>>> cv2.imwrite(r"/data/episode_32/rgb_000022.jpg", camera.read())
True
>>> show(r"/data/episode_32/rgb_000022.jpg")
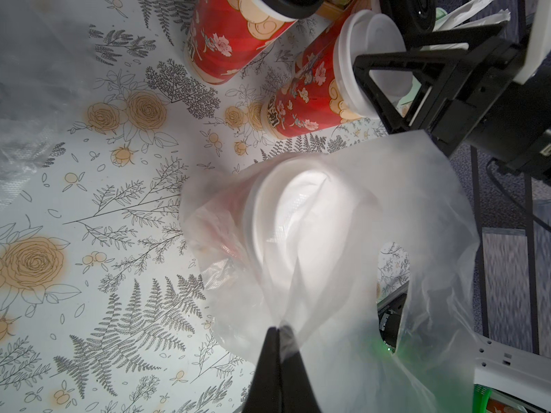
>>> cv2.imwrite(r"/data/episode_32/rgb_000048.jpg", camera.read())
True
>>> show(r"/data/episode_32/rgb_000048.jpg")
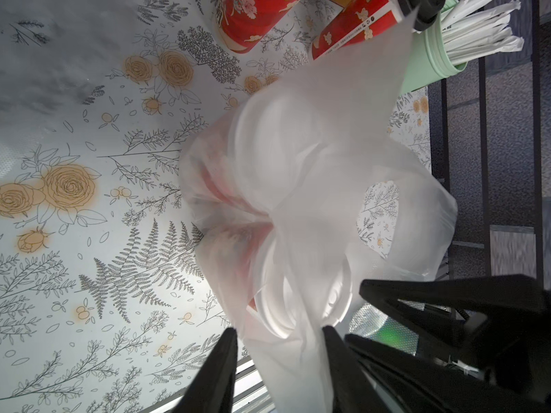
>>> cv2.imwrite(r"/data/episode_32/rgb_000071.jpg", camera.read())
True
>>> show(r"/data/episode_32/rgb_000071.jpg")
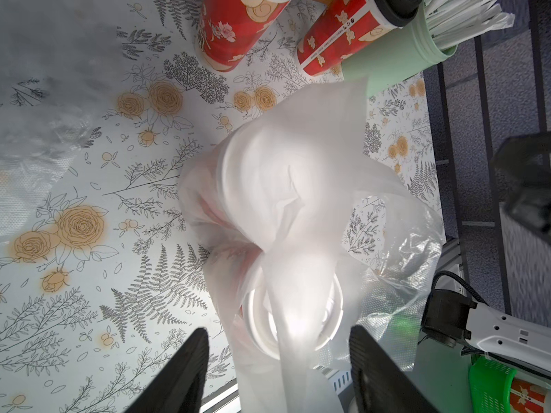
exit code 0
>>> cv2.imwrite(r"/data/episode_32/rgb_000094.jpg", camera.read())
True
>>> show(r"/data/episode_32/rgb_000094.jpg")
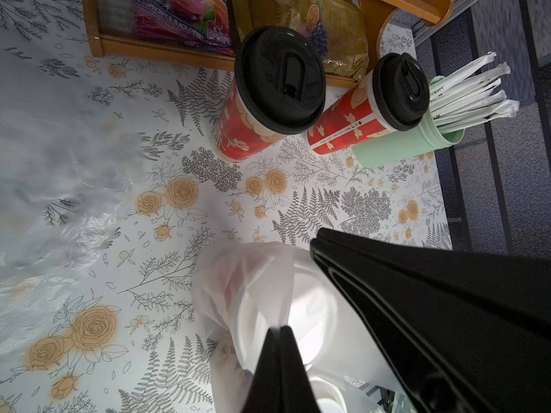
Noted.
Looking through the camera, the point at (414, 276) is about 7.2cm away.
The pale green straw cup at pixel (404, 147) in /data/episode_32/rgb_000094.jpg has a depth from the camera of 39.3cm.
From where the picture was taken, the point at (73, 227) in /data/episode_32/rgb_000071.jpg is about 25.1cm away.
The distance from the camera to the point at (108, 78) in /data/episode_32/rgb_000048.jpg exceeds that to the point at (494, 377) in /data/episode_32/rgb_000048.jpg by 13.2cm.
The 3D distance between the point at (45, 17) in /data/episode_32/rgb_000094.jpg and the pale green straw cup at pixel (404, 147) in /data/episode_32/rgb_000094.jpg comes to 51.0cm.
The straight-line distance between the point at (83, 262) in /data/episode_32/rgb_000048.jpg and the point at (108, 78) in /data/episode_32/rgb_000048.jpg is 18.6cm.
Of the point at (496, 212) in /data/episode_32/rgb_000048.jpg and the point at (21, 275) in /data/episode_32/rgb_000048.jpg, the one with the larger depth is the point at (496, 212) in /data/episode_32/rgb_000048.jpg.
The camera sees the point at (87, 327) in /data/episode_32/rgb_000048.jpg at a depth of 24.5cm.
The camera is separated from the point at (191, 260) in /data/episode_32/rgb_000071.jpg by 31.0cm.
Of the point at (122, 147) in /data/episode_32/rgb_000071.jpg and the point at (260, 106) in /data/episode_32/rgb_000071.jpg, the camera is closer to the point at (122, 147) in /data/episode_32/rgb_000071.jpg.
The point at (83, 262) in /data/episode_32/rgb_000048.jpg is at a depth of 24.3cm.
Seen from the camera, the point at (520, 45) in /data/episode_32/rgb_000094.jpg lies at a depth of 50.3cm.
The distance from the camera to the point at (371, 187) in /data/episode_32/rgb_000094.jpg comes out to 49.1cm.
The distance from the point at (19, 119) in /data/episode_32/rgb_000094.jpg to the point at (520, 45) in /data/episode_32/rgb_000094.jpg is 88.1cm.
